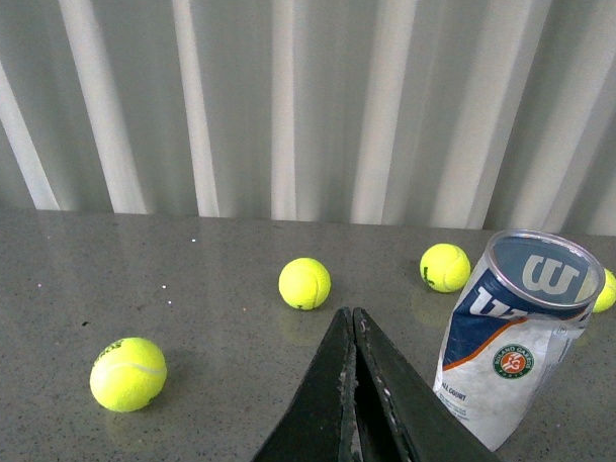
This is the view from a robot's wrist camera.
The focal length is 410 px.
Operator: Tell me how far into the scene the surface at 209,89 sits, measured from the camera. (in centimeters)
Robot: 62.1 centimeters
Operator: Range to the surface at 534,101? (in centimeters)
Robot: 65.2 centimeters
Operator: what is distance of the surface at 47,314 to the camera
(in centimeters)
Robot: 50.0 centimeters
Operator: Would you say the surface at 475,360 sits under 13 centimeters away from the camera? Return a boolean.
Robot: False
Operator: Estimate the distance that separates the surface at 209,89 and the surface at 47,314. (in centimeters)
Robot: 38.7 centimeters
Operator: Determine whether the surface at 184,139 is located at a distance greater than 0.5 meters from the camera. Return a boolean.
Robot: True
